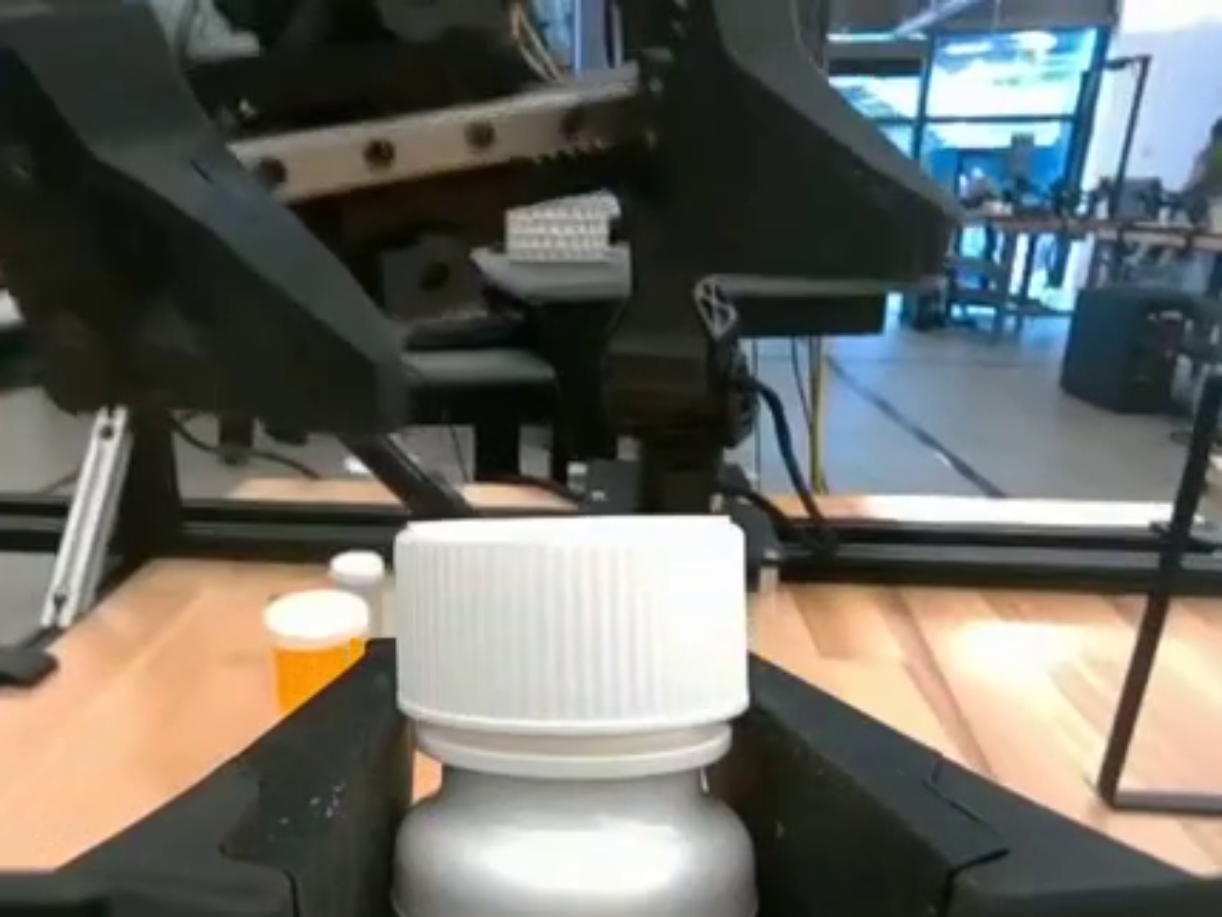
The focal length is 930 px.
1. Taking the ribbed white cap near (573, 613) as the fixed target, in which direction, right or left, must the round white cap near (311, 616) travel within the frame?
Right
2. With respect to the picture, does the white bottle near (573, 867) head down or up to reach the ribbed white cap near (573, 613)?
Up
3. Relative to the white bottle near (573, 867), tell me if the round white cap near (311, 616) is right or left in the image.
Left
